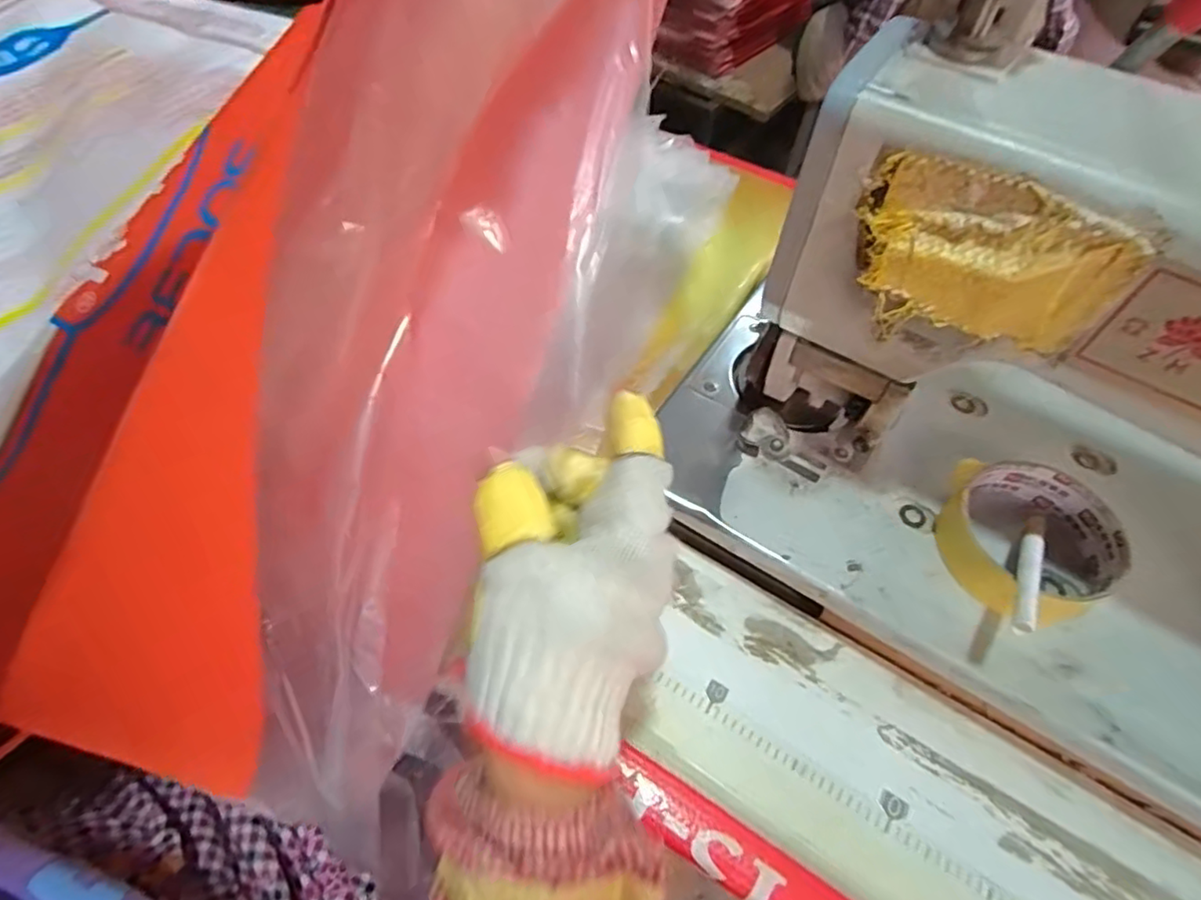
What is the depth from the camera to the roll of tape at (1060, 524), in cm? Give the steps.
Edges: (934, 543), (1128, 543)
True size across the view ≈ 10.2 cm
Size in the image = 1128 - 934 = 194 px
Focal length ≈ 630 px
Distance = focal length * true size / size in the image = 630 * 10.2 / 194 = 33.1 cm
